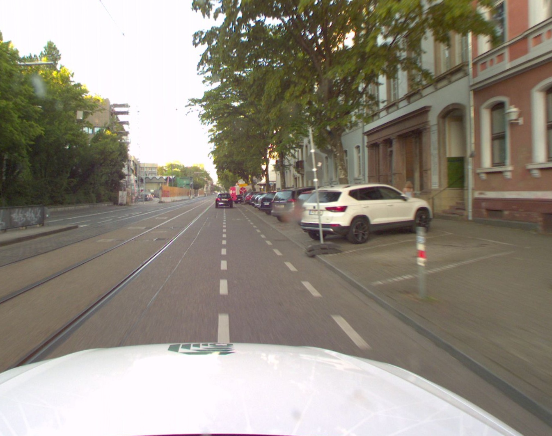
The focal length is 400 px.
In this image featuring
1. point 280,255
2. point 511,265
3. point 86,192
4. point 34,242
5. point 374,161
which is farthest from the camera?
point 86,192

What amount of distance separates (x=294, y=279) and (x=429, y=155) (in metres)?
13.4

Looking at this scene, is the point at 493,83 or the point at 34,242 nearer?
the point at 34,242

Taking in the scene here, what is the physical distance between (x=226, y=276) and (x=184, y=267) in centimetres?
114

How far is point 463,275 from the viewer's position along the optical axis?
713 cm

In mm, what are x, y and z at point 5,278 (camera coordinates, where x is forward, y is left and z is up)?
(6307, 4795, -1079)

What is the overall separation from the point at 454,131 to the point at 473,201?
343cm

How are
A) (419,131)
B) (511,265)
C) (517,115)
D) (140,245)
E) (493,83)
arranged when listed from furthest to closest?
(419,131)
(493,83)
(517,115)
(140,245)
(511,265)

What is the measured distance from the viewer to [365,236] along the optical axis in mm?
12257

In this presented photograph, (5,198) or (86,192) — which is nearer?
(5,198)

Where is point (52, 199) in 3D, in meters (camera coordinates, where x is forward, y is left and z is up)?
(34.05, 21.17, 1.63)

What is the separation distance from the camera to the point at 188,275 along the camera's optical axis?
7.13 meters

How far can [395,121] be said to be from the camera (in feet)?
70.3

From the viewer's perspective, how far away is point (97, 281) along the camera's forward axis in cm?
626

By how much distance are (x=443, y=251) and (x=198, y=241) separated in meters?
6.28

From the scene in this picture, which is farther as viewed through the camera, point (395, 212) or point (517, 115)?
point (517, 115)

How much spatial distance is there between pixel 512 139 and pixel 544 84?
1.84m

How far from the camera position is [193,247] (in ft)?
34.7

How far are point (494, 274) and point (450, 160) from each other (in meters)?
11.7

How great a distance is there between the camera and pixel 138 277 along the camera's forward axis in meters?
6.71

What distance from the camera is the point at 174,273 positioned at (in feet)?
23.3

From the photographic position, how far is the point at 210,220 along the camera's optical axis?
20.3 m

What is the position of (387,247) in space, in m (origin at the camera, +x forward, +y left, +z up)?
(10.32, -2.49, -0.65)
